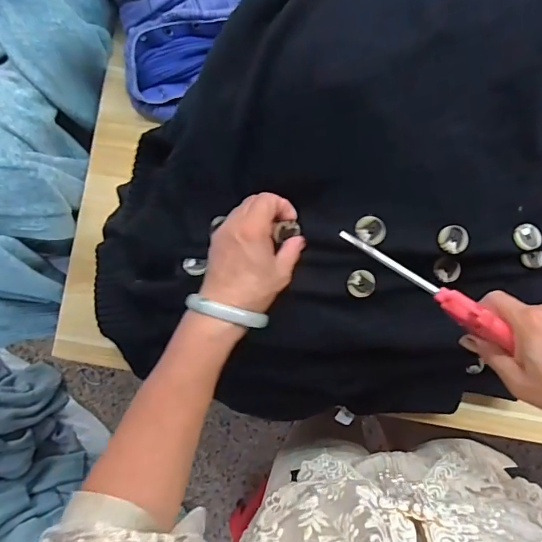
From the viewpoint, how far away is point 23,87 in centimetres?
57.5

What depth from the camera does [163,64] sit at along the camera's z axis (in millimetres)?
582

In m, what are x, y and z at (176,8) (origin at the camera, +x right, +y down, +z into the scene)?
(-0.118, -0.336, 0.561)

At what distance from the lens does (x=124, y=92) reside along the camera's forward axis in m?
0.63

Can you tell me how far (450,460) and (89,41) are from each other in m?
0.66

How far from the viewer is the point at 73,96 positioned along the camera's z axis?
619 millimetres

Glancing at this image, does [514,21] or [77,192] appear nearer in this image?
[514,21]

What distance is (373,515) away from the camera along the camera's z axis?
0.926 ft

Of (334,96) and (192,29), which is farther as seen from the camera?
(192,29)

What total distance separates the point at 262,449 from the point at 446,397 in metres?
0.87

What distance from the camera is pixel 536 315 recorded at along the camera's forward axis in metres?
0.30

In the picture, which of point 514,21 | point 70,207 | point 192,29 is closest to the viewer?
point 514,21

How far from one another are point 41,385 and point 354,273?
1256 millimetres

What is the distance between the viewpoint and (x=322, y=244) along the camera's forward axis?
0.44 meters

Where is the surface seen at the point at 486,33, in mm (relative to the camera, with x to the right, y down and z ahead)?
(190, -209, 358)

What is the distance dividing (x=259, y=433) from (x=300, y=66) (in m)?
1.13

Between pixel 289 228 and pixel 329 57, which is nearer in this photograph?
pixel 329 57

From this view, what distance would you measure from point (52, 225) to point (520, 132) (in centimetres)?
56.0

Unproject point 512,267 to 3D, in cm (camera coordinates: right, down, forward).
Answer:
(24.3, -0.4, 41.5)

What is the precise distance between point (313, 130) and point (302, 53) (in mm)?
64

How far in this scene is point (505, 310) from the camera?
0.32 m

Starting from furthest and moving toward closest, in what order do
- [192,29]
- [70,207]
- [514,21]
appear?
1. [70,207]
2. [192,29]
3. [514,21]

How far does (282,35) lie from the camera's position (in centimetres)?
36.4
